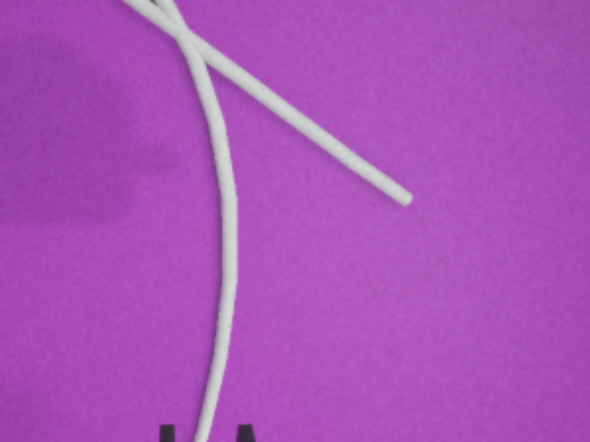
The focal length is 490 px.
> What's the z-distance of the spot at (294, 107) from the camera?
roughly 8in
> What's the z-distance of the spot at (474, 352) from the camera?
roughly 10in
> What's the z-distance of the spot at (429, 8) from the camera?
roughly 8in
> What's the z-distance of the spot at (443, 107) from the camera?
roughly 8in
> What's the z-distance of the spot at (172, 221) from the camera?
roughly 8in
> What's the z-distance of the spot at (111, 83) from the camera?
roughly 7in
